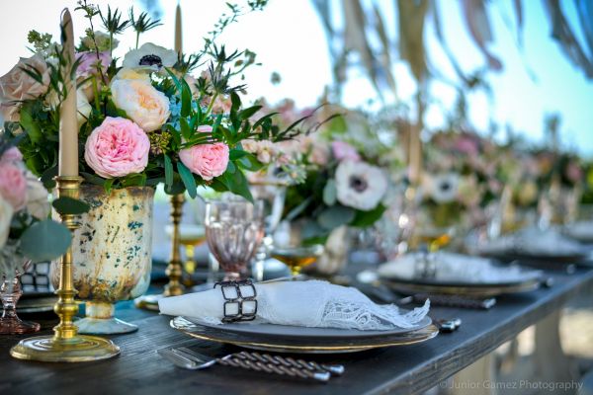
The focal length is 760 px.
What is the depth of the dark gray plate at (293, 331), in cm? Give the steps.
Endpoints: (196, 324), (431, 323)
True size ≈ 28.7 cm
Size in the image = √((431 - 196)² + (324 - 323)²) = 235 px
Depth = focal length × true size / size in the image = 760 × 28.7 / 235 = 92.8 cm
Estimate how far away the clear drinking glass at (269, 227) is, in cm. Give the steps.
Endpoints: (265, 179), (262, 280)
True size ≈ 21.3 cm
Size in the image = √((265 - 262)² + (280 - 179)²) = 101 px
Depth = focal length × true size / size in the image = 760 × 21.3 / 101 = 160.3 cm
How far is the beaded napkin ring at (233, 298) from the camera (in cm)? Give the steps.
Endpoints: (214, 288), (256, 288)
True size ≈ 5.4 cm
Size in the image = 256 - 214 = 42 px
Depth = focal length × true size / size in the image = 760 × 5.4 / 42 = 97.7 cm
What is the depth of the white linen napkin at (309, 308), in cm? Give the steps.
Endpoints: (159, 299), (429, 311)
True size ≈ 34.6 cm
Size in the image = √((429 - 159)² + (311 - 299)²) = 270 px
Depth = focal length × true size / size in the image = 760 × 34.6 / 270 = 97.4 cm
